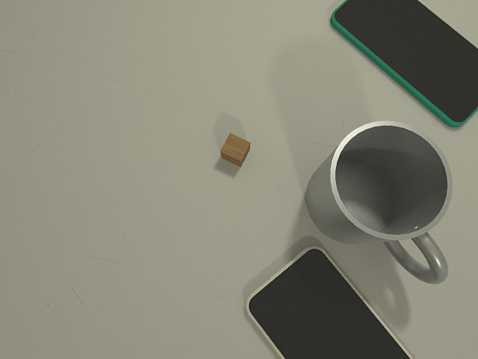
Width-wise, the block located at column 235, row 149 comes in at 1.8 centimetres.
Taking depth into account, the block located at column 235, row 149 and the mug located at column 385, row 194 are 12.3 centimetres apart.
